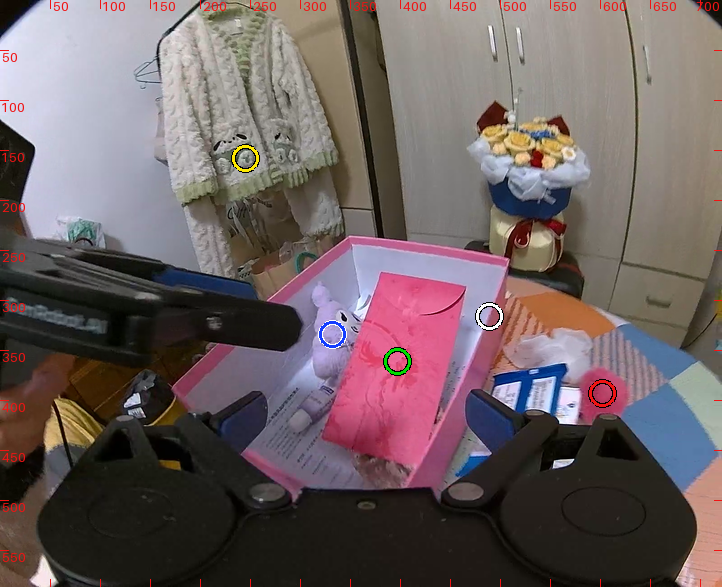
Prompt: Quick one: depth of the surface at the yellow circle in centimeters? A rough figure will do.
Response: 86

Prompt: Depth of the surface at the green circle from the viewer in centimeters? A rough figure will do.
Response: 30

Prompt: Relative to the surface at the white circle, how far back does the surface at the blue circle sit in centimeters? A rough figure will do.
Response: 8

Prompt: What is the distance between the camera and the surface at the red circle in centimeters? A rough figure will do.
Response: 26

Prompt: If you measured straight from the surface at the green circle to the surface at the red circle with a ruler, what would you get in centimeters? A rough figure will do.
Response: 20

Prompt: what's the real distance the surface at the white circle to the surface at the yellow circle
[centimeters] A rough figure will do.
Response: 88

